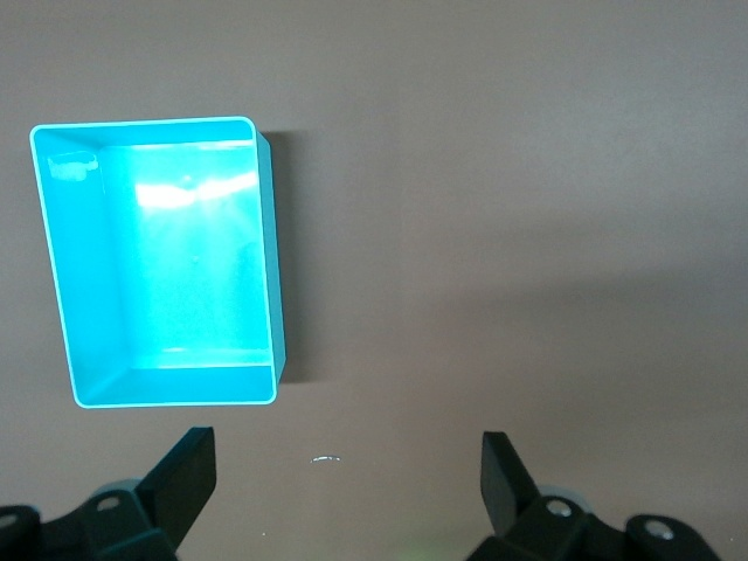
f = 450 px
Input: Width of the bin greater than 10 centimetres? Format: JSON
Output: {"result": true}
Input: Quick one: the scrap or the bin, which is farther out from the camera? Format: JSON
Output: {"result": "scrap"}
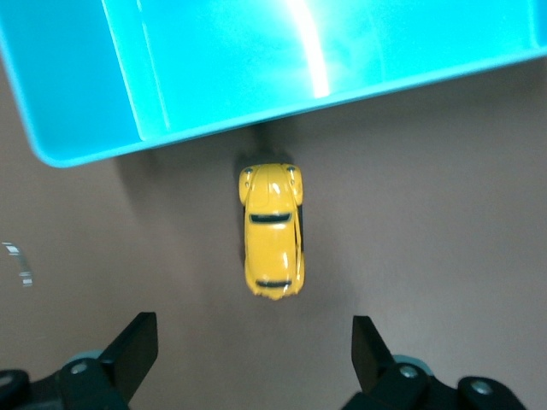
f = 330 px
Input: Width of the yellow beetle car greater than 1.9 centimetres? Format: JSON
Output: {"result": true}
